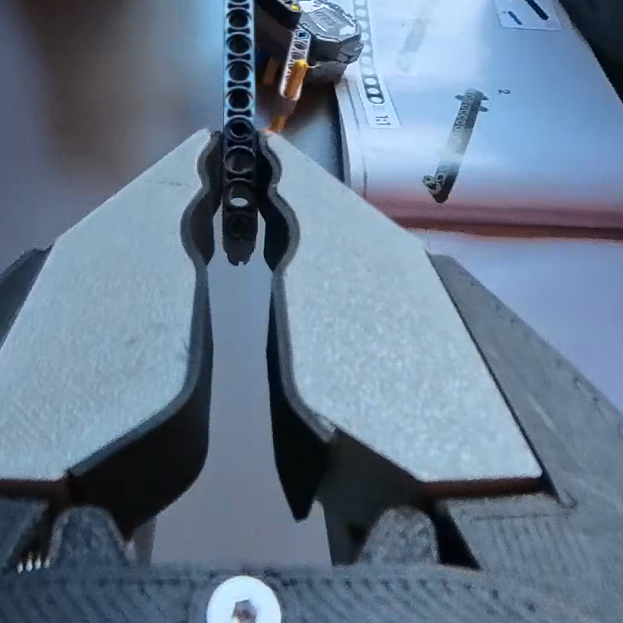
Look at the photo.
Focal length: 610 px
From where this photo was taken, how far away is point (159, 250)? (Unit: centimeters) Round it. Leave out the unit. 9
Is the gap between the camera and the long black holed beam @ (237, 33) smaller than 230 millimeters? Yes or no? yes
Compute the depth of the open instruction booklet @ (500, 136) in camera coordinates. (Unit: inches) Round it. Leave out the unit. 10
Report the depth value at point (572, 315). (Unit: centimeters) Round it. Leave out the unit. 24
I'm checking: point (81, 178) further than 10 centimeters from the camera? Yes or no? yes
